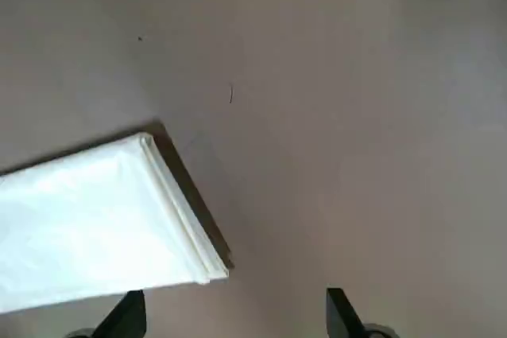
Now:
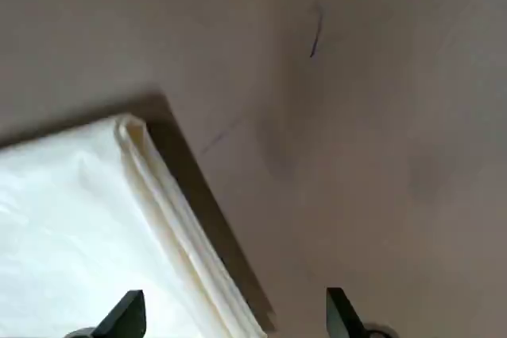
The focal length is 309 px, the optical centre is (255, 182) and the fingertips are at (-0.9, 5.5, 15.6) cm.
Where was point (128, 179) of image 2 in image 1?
[147, 171]
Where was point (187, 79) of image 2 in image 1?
[172, 112]
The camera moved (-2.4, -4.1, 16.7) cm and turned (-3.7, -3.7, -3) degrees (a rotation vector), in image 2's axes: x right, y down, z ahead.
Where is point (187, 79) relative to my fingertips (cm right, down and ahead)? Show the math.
Same point in image 1: (172, 112)
Lens distortion: small
Corrected for the turn = (172, 112) rotated by (3.7, 3.7, 3) degrees = (196, 88)
Parallax in x = 196 - 187 = 9 px, too small to triangulate
Depth by eye ≈ 15.2 cm
Right of the camera = (x - centre x) × depth / focal length = (187 - 255) × 15.2 / 309 = -3.3 cm
Down from the camera = (y - centre y) × depth / focal length = (79 - 182) × 15.2 / 309 = -5.1 cm
From the fingertips = (right, down, depth) - fingertips = (-3.3, -5.1, 15.2) - (-0.9, 5.5, 15.6) = (-2.4, -10.6, -0.4) cm
If I closed now, would that point be between the fingertips? no
